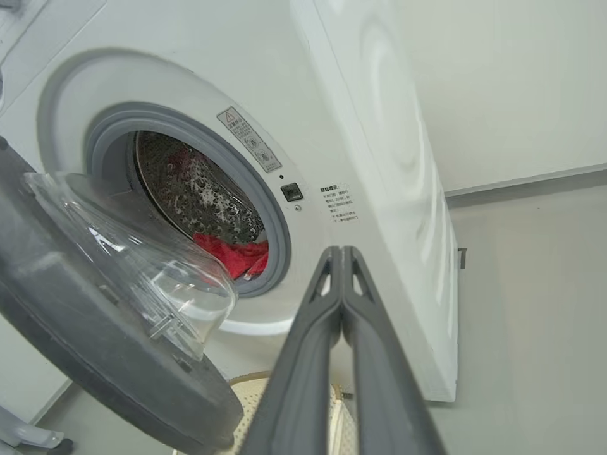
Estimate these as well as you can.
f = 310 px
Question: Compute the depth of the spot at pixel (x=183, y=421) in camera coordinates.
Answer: Around 232 millimeters.

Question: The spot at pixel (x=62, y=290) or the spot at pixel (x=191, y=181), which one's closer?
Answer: The spot at pixel (x=62, y=290).

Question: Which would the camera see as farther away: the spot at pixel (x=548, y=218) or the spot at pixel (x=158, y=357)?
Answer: The spot at pixel (x=548, y=218).

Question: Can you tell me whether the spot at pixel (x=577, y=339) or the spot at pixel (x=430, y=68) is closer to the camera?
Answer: The spot at pixel (x=577, y=339).

